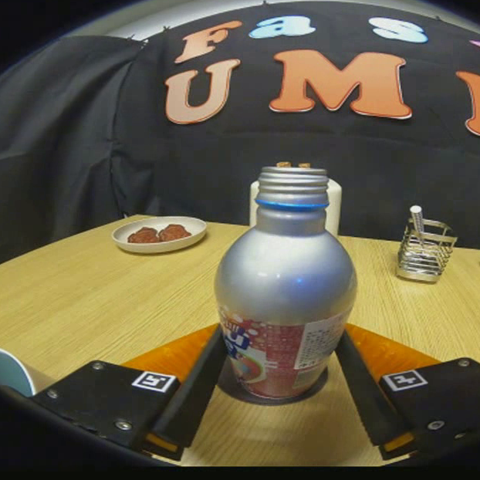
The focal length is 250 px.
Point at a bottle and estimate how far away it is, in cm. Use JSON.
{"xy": [286, 275], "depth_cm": 9.9}
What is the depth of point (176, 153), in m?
0.784
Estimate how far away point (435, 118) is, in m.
0.481
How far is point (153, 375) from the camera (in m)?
0.073
